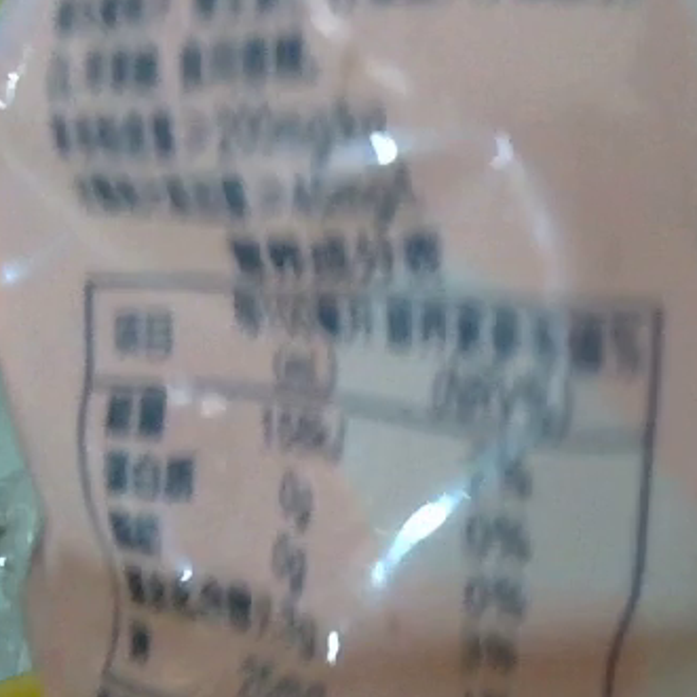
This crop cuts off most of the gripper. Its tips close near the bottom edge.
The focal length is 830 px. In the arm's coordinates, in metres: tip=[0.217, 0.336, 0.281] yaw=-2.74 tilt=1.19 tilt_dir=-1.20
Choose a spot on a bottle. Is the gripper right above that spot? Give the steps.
Bottle: pixel (446, 400)
Spot straight below the gripper: (449, 691)
Error right in the picture ≈ -0.004 m
Error up in the picture ≈ -0.001 m
Picture right, in the arm's axes = (cos(yaw), sin(yaw)) = (cos(-2.74), sin(-2.74)) = (-0.920, -0.391)
Picture up, in the arm's axes = (-sin(yaw), cos(yaw)) = (0.391, -0.920)
Move = error right * picture right + error up * picture up = -0.004 * (-0.920, -0.391) + (-0.001) * (0.391, -0.920) = (0.003, 0.002) m
Target = tip + move = (0.217, 0.336) + (0.003, 0.002) = (0.220, 0.338) m
Distance to move = sqrt(0.003^2 + 0.002^2) = 0.004 m
Lined up (within 0.02 m)? 0.004 < 0.02, so yes
